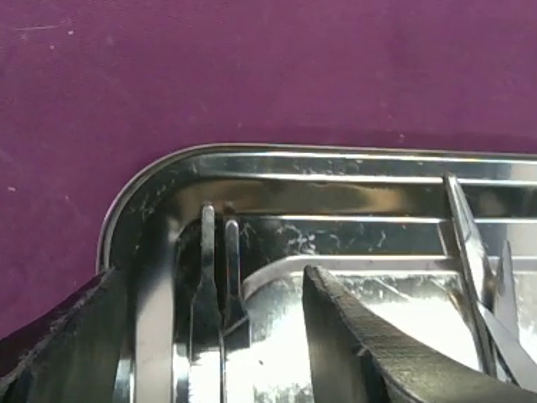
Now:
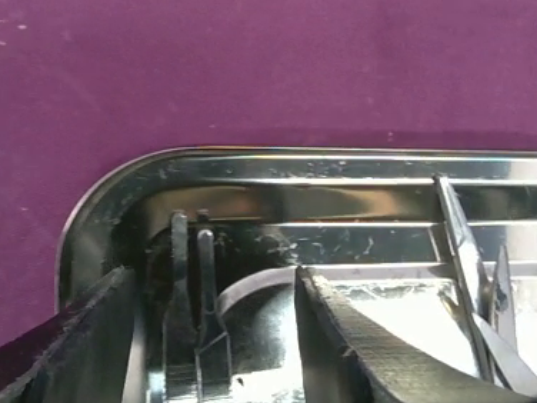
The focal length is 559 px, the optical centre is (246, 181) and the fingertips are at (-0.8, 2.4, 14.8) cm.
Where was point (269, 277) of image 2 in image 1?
[289, 266]
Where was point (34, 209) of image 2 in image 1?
[76, 197]
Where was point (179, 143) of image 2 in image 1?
[209, 140]
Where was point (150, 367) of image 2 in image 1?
[177, 348]
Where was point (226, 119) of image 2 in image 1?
[252, 119]
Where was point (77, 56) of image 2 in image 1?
[119, 59]
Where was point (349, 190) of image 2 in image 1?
[364, 187]
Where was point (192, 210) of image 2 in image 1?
[220, 202]
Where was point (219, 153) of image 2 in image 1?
[245, 150]
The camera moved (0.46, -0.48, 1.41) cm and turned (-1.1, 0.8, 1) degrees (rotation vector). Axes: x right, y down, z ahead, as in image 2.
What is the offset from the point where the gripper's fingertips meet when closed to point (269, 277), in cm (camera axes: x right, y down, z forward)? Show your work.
In image 1: (289, 266)
Lens distortion: small
Without the rotation = (289, 266) rotated by (1.1, -0.8, -1) degrees = (282, 254)
Shift in y = 254 - 277 = -23 px
Pixels from centre = 254 - 181 = 73 px
Depth = (focal length × move down - pixels from centre × move ahead) / shift = (559 × (-0.48) - 73 × 1.41) / (-23) = (-268.32 - 102.93) / (-23) = -371.25 / (-23) = 16.1 cm
Right of the camera = (x - centre x) × depth / focal length = (269 - 246) × 16.1 / 559 = 0.7 cm
Down from the camera = (y - centre y) × depth / focal length = (277 - 181) × 16.1 / 559 = 2.8 cm
Offset = (right, down, depth) - fingertips = (0.7, 2.8, 16.1) - (-0.8, 2.4, 14.8) = (1.5, 0.4, 1.3) cm
Would the fingertips close on that exact spot? maybe
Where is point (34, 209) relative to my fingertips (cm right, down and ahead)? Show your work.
In image 1: (76, 197)
Lens distortion: small
Without the rotation = (76, 197) rotated by (1.1, -0.8, -1) degrees = (68, 189)
Shift in x = 68 - 34 = 34 px
Pixels from centre = 68 - 246 = -178 px
Depth = (focal length × move right - pixels from centre × move ahead) / shift = (559 × 0.46 - (-178) × 1.41) / 34 = (257.14 - (-250.98)) / 34 = 508.12 / 34 = 14.9 cm
Right of the camera = (x - centre x) × depth / focal length = (34 - 246) × 14.9 / 559 = -5.7 cm
Down from the camera = (y - centre y) × depth / focal length = (209 - 181) × 14.9 / 559 = 0.7 cm
Offset = (right, down, depth) - fingertips = (-5.7, 0.7, 14.9) - (-0.8, 2.4, 14.8) = (-4.9, -1.7, 0.1) cm
Would the fingertips close on that exact spot? maybe
